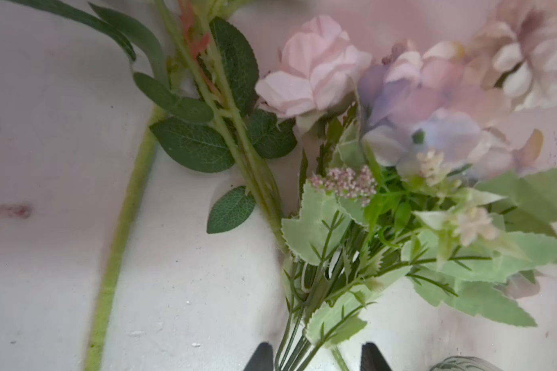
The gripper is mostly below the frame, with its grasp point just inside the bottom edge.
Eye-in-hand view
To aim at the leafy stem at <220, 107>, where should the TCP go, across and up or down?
left by 1.9 in, then up by 2.7 in
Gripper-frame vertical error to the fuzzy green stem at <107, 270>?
up by 0.1 in
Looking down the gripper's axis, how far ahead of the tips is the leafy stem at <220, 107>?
3.4 in
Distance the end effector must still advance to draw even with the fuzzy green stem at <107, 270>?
1.8 in
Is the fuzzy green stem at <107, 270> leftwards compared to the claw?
yes
